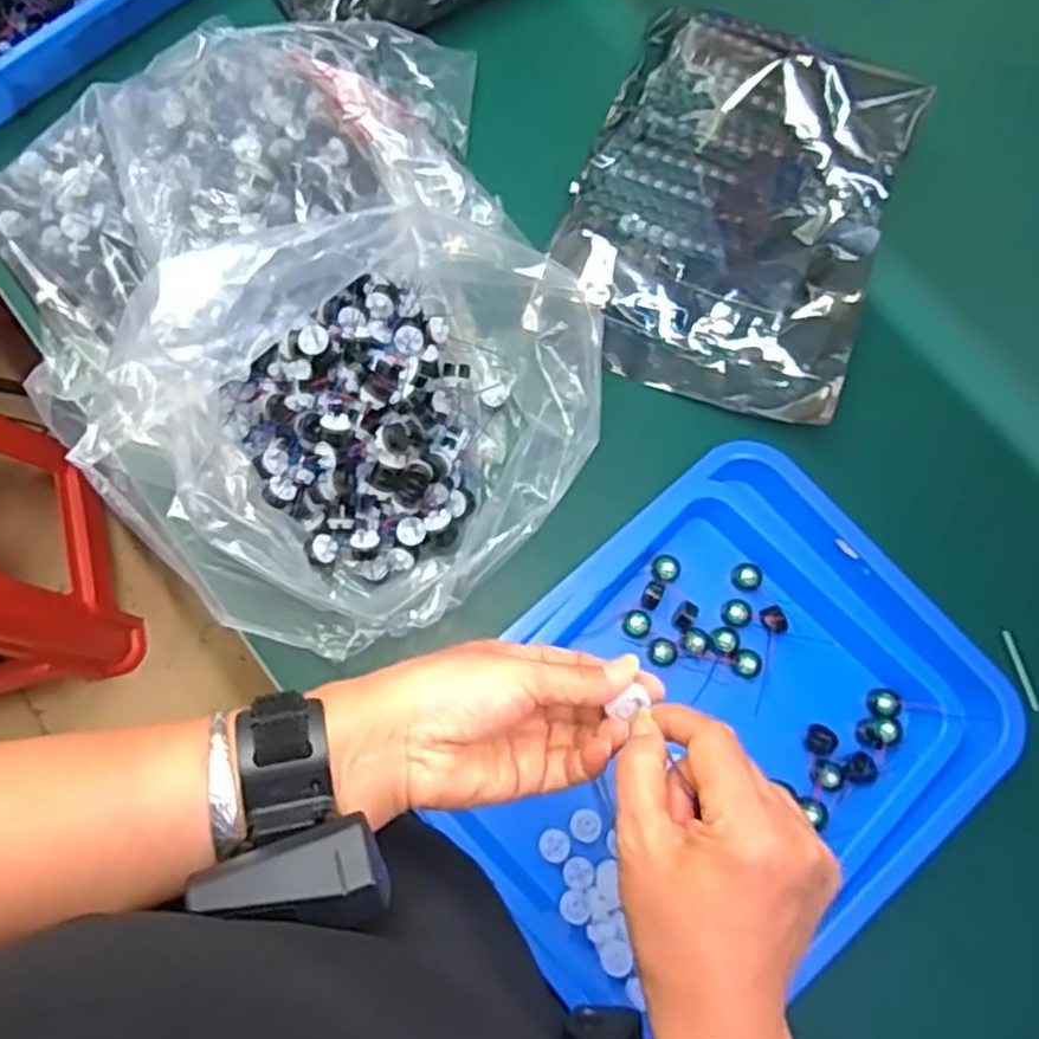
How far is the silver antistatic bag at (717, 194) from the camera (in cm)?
66.8
